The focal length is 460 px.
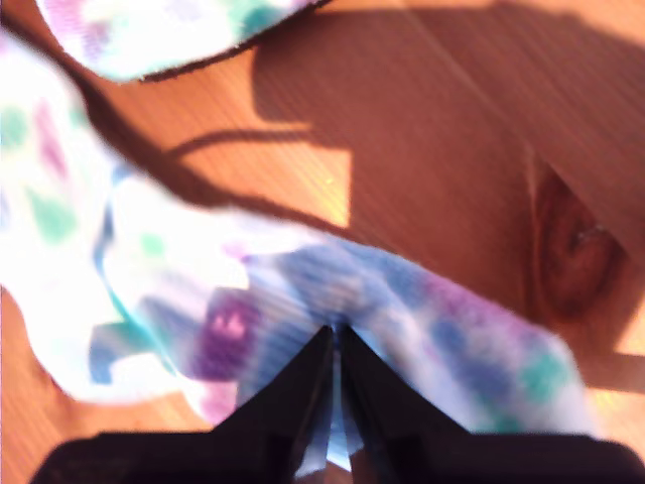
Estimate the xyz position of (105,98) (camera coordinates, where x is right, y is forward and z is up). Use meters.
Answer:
(-0.075, 0.155, 0.048)

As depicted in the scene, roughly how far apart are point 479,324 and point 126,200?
11.2 centimetres

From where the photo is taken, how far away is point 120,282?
0.479 feet

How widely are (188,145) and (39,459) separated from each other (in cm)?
13.6

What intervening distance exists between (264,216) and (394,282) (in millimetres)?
47

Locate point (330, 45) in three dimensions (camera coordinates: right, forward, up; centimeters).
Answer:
(0.0, 13.5, 5.8)

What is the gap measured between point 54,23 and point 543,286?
0.507 feet

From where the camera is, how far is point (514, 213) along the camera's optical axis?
0.128 meters

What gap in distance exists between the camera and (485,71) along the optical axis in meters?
0.126

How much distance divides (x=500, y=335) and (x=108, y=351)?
0.121m

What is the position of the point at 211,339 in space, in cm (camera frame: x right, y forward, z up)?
(-3.6, 14.0, -3.0)

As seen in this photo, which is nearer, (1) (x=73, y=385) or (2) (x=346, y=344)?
(2) (x=346, y=344)

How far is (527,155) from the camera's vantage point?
4.95 inches

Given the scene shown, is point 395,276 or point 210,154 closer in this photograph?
point 395,276

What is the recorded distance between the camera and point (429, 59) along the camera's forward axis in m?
0.129

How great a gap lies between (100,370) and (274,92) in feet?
0.350

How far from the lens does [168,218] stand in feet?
0.471

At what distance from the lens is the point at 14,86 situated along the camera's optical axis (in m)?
0.147

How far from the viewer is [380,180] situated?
0.445 feet

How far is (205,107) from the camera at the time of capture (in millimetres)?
147
